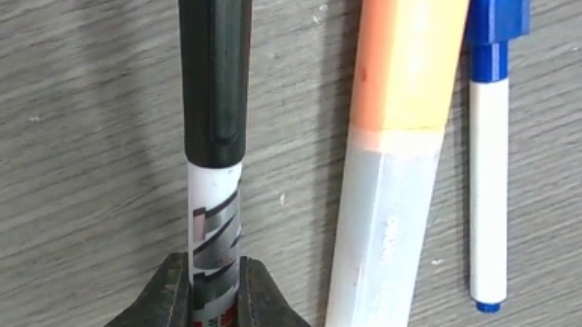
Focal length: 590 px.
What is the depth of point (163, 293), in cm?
11.5
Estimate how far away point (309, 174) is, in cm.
15.7
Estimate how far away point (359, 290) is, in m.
0.156
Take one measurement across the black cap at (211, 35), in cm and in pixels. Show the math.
Actual size ≈ 1.1 cm
Edge pixels: (181, 35), (249, 35)
Size in pixels = 249 − 181 = 68 px
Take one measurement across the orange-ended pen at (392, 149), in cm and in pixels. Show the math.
Actual size ≈ 2.2 cm
Edge pixels: (349, 142), (438, 157)
Size in pixels = √((438 − 349)² + (157 − 142)²) = 90 px
